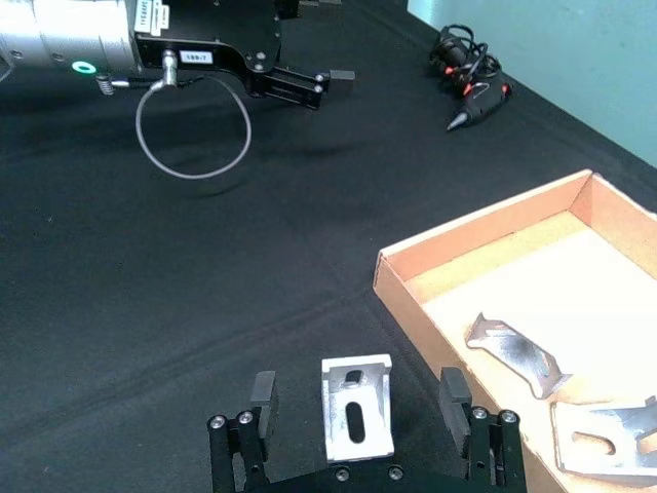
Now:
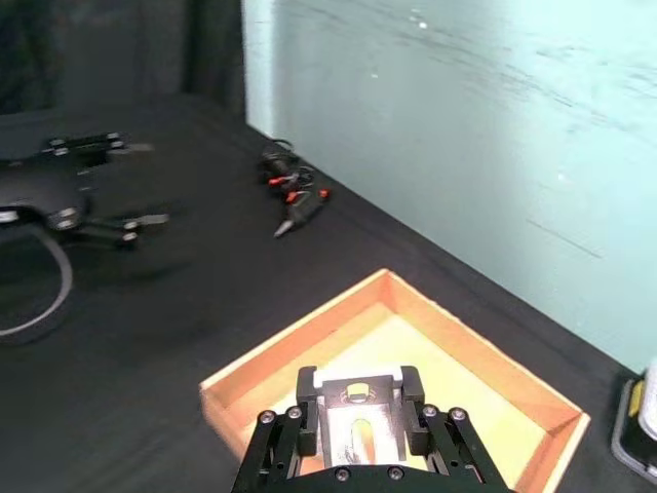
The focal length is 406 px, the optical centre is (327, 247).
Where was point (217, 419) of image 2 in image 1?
[391, 291]
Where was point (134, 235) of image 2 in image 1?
[322, 90]
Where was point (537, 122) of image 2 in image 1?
out of view
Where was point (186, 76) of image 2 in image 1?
out of view
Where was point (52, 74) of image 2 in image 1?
out of view
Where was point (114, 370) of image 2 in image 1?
[287, 232]
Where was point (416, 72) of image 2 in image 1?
out of view
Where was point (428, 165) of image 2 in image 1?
[628, 77]
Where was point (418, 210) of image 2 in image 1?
hidden
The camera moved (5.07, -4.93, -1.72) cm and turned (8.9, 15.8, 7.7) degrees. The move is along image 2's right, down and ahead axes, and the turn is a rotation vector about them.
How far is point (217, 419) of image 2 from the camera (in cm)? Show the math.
Same point in image 1: (391, 291)
Lens distortion: small
Without the rotation = (391, 291) rotated by (-8.9, -15.8, -7.7) degrees = (288, 354)
Parallax in x = 288 - 217 = 71 px
Pixels from centre = 288 - 327 = -39 px
Depth = (focal length · move right - pixels from centre · move ahead) / parallax = (406 · 5.07 - (-39) · (-1.72)) / 71 = (2058.42 - 67.08) / 71 = 1991.34 / 71 = 28.0 cm
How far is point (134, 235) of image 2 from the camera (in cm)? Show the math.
Same point in image 1: (322, 90)
Lens distortion: small
Without the rotation = (322, 90) rotated by (-8.9, -15.8, -7.7) degrees = (192, 163)
Parallax in y = 163 - 235 = -72 px
Pixels from centre = 163 - 247 = -84 px
Depth = (focal length · move down - pixels from centre · move ahead) / parallax = (406 · (-4.93) - (-84) · (-1.72)) / (-72) = (-2001.58 - 144.48) / (-72) = -2146.06 / (-72) = 29.8 cm
